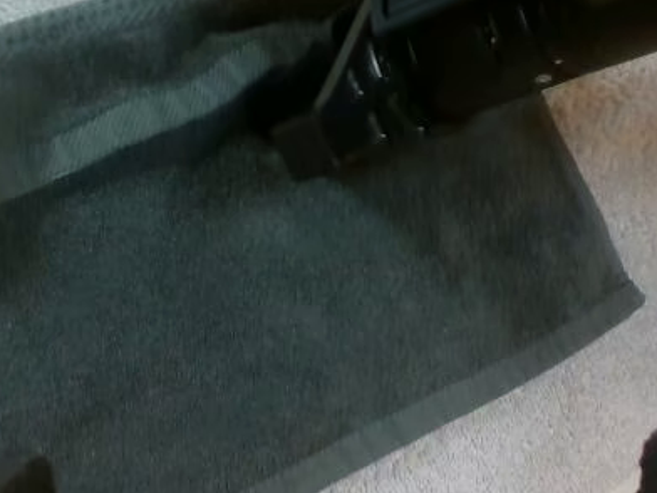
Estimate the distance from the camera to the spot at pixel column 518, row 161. approx. 46.1 centimetres
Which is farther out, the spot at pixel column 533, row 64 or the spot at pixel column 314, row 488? the spot at pixel column 314, row 488
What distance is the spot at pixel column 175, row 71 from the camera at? approx. 40.7 centimetres
